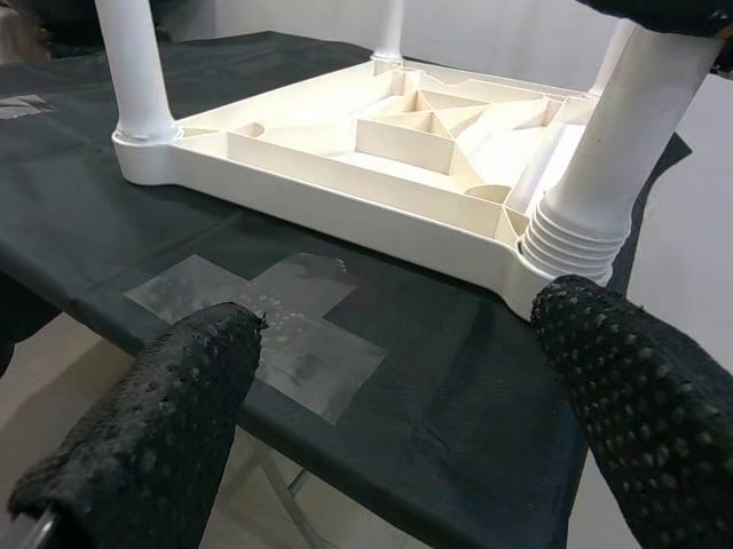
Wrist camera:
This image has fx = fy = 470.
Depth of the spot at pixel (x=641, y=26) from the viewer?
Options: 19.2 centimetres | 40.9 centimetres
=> 19.2 centimetres
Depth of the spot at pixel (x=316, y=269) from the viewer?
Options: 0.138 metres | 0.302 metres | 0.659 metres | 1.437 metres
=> 0.302 metres
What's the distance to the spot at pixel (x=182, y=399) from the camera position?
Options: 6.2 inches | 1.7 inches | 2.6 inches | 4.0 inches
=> 2.6 inches
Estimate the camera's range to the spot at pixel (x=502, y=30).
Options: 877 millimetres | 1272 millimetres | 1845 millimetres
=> 877 millimetres
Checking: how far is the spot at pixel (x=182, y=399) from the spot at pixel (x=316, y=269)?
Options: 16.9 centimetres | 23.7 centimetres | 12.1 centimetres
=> 23.7 centimetres
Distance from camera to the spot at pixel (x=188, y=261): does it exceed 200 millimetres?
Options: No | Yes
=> Yes
